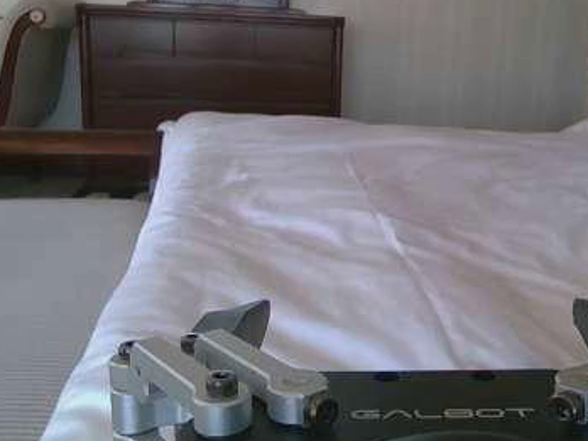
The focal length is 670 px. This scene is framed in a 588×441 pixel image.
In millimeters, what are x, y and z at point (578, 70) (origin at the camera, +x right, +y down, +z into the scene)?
(1645, -867, 3623)

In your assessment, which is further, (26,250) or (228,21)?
(228,21)

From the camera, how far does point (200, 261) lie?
2.407 ft

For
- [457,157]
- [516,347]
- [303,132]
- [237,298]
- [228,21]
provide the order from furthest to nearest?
[228,21], [303,132], [457,157], [237,298], [516,347]

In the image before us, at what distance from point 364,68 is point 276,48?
0.71 m

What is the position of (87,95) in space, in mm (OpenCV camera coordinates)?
(-894, -552, 3017)

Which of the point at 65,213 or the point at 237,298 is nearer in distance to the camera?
the point at 237,298

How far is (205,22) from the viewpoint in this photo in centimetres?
295.1

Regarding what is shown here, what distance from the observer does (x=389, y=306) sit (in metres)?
0.61

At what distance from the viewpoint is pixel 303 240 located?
0.81 m

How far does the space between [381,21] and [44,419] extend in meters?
3.08

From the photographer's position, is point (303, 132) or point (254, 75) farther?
point (254, 75)

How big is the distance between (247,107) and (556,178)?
83.92 inches

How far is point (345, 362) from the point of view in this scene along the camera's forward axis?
1.746 feet

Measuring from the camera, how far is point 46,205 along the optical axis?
1.50m

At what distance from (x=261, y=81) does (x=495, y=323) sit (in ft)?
8.52

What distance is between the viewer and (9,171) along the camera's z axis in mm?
3203

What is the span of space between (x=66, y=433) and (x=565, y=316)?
1.387 feet

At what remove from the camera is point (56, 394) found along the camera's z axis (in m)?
0.81

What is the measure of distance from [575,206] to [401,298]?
44.9 cm

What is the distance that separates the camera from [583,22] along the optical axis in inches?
139.32

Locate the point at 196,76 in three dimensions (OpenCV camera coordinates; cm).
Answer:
(-42.7, -64.5, 301.7)

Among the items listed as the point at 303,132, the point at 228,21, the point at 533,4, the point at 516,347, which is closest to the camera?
the point at 516,347
